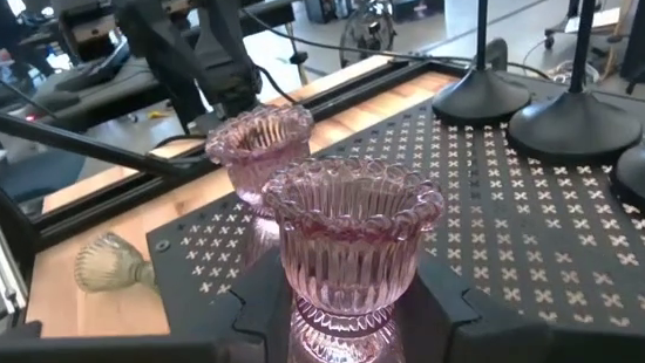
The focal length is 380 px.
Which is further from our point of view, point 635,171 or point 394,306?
point 635,171

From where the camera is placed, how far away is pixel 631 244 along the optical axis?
174mm

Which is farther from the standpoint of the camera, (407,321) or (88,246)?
(88,246)

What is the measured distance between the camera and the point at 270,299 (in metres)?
0.068

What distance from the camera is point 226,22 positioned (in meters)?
0.306

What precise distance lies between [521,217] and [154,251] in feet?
0.702

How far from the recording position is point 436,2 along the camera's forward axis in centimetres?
413.5

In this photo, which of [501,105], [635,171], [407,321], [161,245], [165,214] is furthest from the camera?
[165,214]

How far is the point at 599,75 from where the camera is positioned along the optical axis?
7.583ft

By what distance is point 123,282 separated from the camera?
396 mm

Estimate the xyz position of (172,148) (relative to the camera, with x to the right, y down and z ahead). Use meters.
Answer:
(-0.276, -0.061, 0.684)

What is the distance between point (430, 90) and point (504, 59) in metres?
0.146

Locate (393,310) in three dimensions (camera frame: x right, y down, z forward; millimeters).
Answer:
(16, 29, 86)

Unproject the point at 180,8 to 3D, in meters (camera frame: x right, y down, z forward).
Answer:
(-0.119, -0.144, 0.311)

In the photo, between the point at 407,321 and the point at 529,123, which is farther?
the point at 529,123

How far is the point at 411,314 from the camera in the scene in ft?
0.254

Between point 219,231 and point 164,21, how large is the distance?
0.552 feet

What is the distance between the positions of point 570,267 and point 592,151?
0.082 meters

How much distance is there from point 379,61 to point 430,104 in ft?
1.701

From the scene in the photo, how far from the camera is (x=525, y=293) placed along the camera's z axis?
164 millimetres

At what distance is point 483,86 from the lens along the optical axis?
0.933 ft

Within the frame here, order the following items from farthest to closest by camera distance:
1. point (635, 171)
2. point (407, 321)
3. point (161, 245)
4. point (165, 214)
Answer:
point (165, 214) → point (161, 245) → point (635, 171) → point (407, 321)

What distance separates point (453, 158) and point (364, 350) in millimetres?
192
